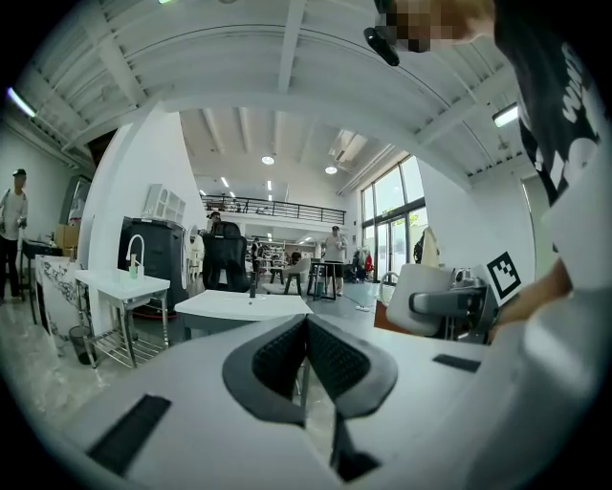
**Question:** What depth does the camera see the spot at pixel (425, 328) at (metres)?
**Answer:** ~0.132 m.

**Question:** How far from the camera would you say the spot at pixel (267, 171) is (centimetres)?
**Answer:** ~644.0 cm.

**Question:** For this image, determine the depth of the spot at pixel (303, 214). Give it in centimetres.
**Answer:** ~678.6 cm.

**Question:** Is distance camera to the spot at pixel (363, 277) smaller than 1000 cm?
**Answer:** Yes.

